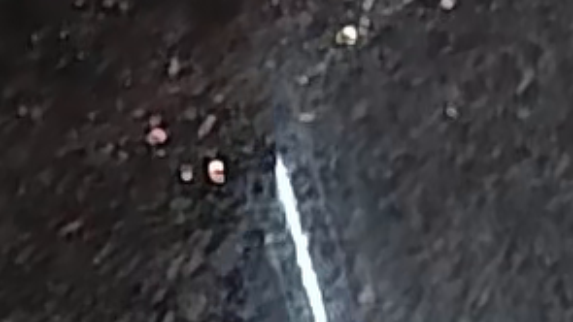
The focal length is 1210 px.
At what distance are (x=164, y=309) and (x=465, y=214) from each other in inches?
2.22

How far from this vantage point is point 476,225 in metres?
0.219

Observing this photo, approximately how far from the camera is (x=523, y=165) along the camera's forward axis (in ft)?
0.734

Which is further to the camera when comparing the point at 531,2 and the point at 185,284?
the point at 531,2

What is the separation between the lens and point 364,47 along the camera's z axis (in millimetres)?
226

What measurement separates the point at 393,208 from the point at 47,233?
2.42 inches

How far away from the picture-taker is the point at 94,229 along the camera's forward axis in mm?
211

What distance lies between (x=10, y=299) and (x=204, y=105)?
0.049 metres

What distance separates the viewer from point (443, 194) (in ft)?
0.721

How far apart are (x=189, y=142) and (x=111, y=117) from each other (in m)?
0.015

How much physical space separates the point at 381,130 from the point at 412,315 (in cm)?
3.4

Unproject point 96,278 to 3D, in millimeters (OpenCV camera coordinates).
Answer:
(-33, 20, 209)

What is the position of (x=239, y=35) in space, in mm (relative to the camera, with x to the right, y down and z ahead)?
(-9, -23, 224)

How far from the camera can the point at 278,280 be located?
21.2 centimetres

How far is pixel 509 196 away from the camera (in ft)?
0.727

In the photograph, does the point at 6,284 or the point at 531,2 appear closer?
the point at 6,284

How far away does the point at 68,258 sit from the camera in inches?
8.24

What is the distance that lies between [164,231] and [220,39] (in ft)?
0.125

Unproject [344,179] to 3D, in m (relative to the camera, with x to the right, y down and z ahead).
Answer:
(0.010, 0.003, 0.218)

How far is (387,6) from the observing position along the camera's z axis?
23.0 cm
